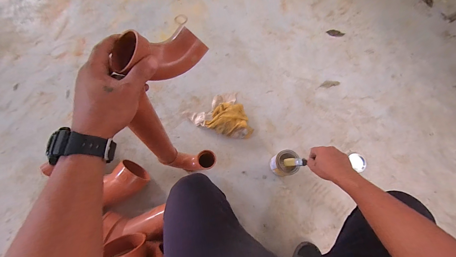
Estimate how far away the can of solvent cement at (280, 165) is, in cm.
72.0
